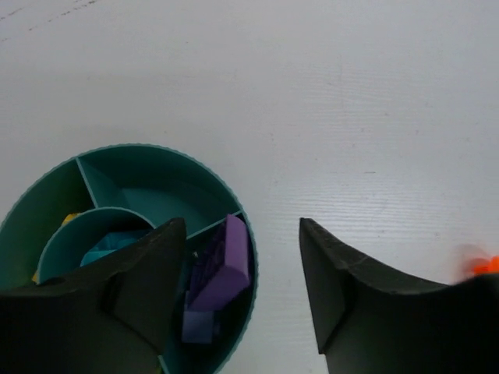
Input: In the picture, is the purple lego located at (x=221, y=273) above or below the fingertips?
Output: Below.
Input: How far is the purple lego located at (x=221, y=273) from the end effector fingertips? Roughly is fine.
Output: 3 centimetres.
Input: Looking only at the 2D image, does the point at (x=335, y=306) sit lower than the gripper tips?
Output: Yes.
